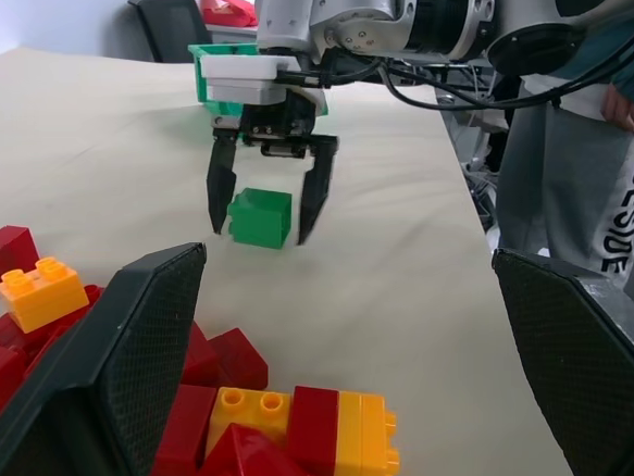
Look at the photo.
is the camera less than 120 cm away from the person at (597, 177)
Yes.
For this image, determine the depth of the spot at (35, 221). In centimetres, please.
31 cm.
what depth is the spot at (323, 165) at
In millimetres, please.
297 mm.
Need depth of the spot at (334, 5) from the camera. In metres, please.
0.27 m.
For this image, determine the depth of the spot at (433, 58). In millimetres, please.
320 mm.
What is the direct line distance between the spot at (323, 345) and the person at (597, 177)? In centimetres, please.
84 cm.
